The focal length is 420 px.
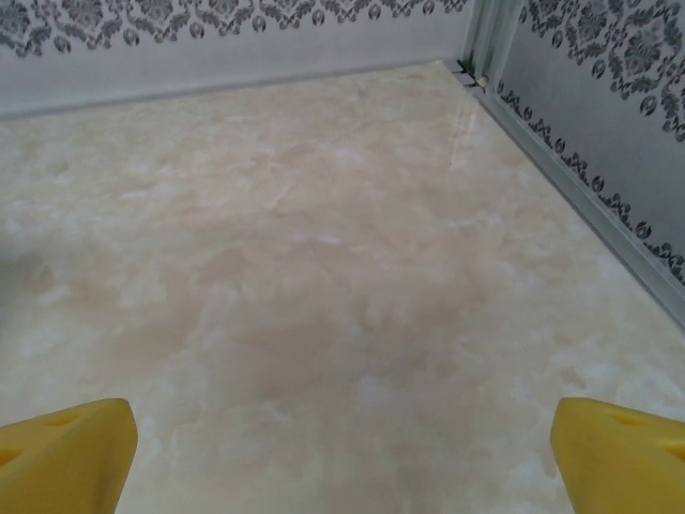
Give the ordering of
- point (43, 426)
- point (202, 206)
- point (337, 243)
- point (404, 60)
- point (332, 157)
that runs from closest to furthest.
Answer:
point (43, 426) < point (337, 243) < point (202, 206) < point (332, 157) < point (404, 60)

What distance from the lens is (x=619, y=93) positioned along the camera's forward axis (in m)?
0.34

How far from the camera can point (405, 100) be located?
403 millimetres

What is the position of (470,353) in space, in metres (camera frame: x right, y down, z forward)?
(0.072, 0.052, 0.236)

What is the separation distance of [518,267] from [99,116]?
0.38 meters

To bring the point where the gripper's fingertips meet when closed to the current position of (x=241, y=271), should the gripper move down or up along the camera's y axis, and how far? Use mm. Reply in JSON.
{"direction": "up", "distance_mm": 29}

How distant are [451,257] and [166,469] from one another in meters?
0.20

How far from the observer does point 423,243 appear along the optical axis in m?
0.29

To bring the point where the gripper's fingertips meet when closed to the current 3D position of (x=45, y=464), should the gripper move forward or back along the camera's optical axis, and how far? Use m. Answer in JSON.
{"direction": "back", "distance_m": 0.025}

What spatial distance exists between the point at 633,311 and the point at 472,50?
356 mm

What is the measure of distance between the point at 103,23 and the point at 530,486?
18.71 inches

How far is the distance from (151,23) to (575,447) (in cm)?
45.4

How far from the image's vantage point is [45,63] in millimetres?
385

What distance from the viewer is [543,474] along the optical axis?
7.72 inches

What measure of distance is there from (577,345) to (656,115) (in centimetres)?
20.6

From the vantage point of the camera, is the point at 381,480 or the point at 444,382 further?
the point at 444,382

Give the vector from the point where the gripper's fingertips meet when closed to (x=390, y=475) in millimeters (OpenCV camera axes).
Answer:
(22, 65, 102)

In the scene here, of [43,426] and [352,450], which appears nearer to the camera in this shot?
[43,426]

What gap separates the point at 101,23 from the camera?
0.37m

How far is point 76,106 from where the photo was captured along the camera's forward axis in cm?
40.5

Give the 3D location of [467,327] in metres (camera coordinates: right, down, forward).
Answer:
(0.073, 0.038, 0.246)

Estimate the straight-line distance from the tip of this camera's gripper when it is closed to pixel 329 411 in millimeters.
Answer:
128

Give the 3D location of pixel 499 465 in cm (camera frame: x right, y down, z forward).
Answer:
(7.4, 9.7, 19.9)

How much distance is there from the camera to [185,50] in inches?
16.16

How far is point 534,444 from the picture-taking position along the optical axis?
8.07 inches

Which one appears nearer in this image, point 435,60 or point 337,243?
point 337,243

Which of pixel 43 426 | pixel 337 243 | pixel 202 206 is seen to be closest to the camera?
pixel 43 426
